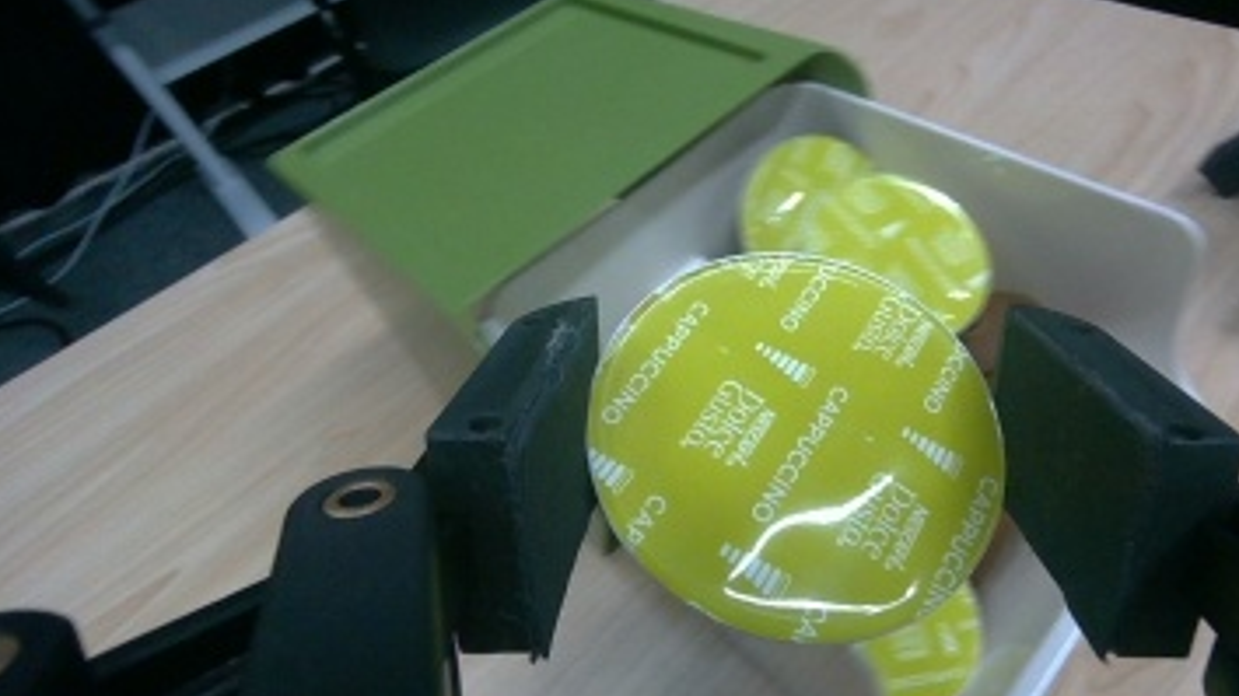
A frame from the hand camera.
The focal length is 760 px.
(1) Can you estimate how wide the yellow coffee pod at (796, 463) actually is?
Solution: It's about 4.6 centimeters across.
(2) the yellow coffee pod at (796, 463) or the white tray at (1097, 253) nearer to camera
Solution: The yellow coffee pod is closest.
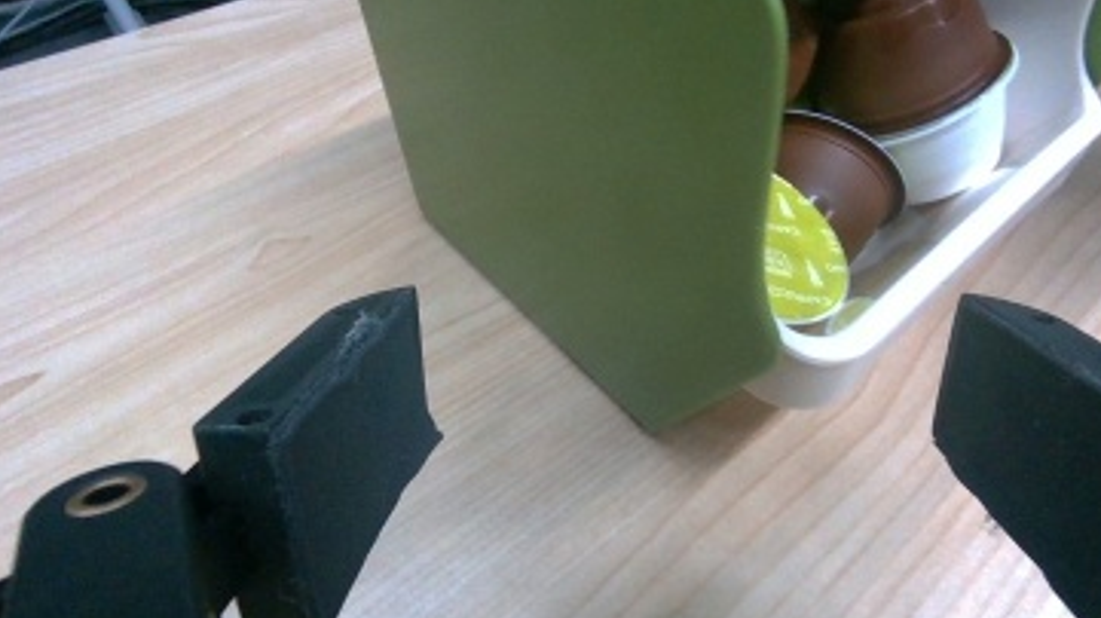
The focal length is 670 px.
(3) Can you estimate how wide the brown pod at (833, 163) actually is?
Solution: It's about 2.2 centimeters across.
